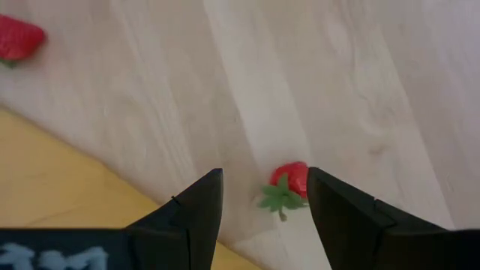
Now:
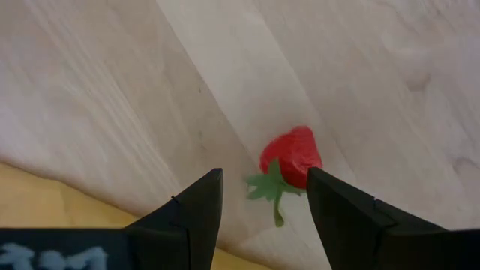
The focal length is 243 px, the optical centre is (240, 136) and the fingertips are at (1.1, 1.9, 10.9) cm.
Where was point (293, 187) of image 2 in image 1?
[296, 198]
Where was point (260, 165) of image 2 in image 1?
[271, 182]
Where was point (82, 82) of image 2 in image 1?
[146, 93]
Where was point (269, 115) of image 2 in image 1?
[280, 150]
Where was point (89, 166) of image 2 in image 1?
[129, 156]
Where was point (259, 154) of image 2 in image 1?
[268, 176]
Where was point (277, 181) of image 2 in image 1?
[283, 194]
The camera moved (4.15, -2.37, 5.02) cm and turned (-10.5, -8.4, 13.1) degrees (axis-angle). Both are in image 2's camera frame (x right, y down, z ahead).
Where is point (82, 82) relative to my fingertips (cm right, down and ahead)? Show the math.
Same point in image 1: (146, 93)
Lens distortion: small
Corrected for the turn = (146, 93) rotated by (10.5, 8.4, -13.1) degrees = (170, 67)
Shift in x = 170 - 82 = 88 px
Pixels from centre = 170 - 240 = -70 px
Depth = (focal length * move right - pixels from centre * move ahead) / shift = (243 * 4.15 - (-70) * 5.02) / 88 = (1008.45 - (-351.4)) / 88 = 1359.85 / 88 = 15.5 cm
Right of the camera = (x - centre x) * depth / focal length = (82 - 240) * 15.5 / 243 = -10.1 cm
Down from the camera = (y - centre y) * depth / focal length = (82 - 136) * 15.5 / 243 = -3.4 cm
Offset = (right, down, depth) - fingertips = (-10.1, -3.4, 15.5) - (1.1, 1.9, 10.9) = (-11.2, -5.3, 4.6) cm
Between the fingers? no
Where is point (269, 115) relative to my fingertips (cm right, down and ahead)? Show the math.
Same point in image 1: (280, 150)
Lens distortion: small
Corrected for the turn = (280, 150) rotated by (10.5, 8.4, -13.1) degrees = (315, 91)
Shift in x = 315 - 269 = 46 px
Pixels from centre = 315 - 240 = 75 px
Depth = (focal length * move right - pixels from centre * move ahead) / shift = (243 * 4.15 - 75 * 5.02) / 46 = (1008.45 - 376.5) / 46 = 631.95 / 46 = 13.7 cm
Right of the camera = (x - centre x) * depth / focal length = (269 - 240) * 13.7 / 243 = 1.6 cm
Down from the camera = (y - centre y) * depth / focal length = (115 - 136) * 13.7 / 243 = -1.2 cm
Offset = (right, down, depth) - fingertips = (1.6, -1.2, 13.7) - (1.1, 1.9, 10.9) = (0.5, -3.1, 2.8) cm
Between the fingers? no
